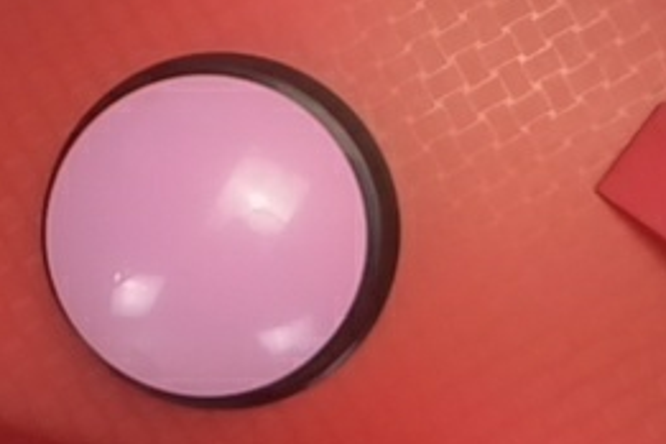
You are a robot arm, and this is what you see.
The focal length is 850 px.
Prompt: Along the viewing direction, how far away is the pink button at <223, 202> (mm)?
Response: About 181 millimeters.

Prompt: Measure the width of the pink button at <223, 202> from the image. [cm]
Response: About 7.7 centimeters.

